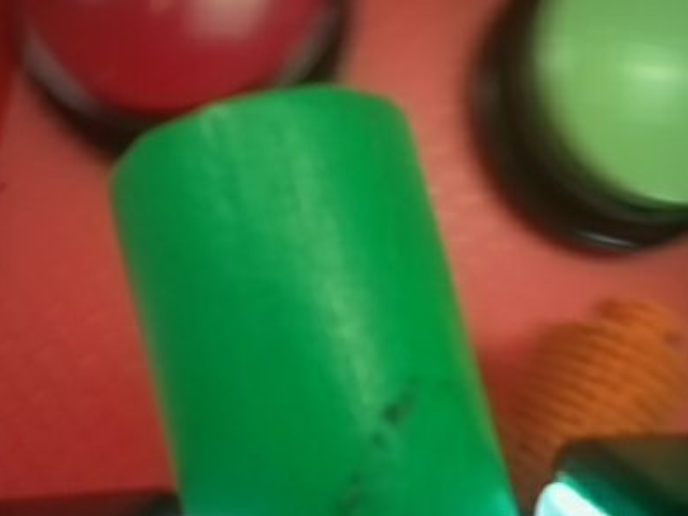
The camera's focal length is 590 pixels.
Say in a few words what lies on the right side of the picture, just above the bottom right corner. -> An orange ridged object
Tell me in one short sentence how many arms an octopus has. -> An octopus has eight arms.
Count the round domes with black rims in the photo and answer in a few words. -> Two domes
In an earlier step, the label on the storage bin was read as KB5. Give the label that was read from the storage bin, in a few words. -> KB5
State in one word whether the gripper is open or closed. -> Open
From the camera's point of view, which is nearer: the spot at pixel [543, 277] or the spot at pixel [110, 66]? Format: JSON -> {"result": "spot at pixel [110, 66]"}
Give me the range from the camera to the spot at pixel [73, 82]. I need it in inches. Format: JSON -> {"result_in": 5.2}
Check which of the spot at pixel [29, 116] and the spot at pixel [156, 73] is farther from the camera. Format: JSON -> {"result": "spot at pixel [29, 116]"}
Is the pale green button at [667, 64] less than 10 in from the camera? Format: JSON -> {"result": true}
